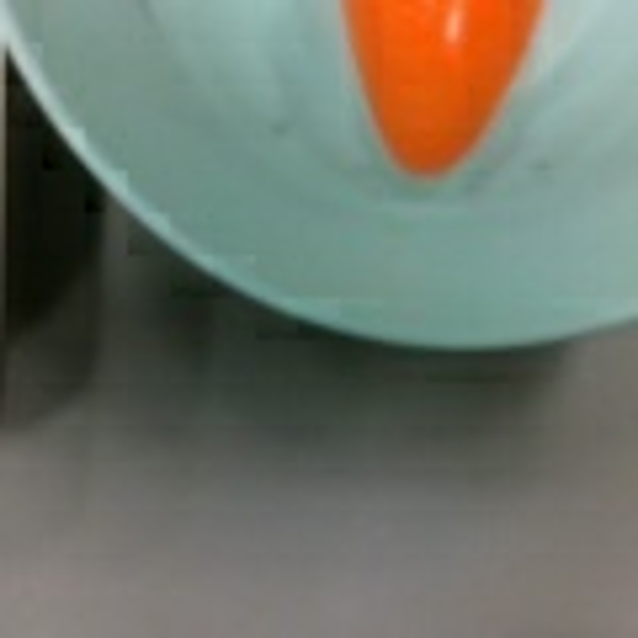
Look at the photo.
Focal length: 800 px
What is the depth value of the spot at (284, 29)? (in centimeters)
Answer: 14.0 cm
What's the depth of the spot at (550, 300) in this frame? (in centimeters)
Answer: 11.7 cm
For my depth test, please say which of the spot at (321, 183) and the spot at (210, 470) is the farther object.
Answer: the spot at (210, 470)
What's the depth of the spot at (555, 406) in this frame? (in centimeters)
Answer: 17.2 cm
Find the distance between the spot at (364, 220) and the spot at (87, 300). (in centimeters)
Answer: 6.1 cm
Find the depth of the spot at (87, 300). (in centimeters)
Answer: 16.1 cm
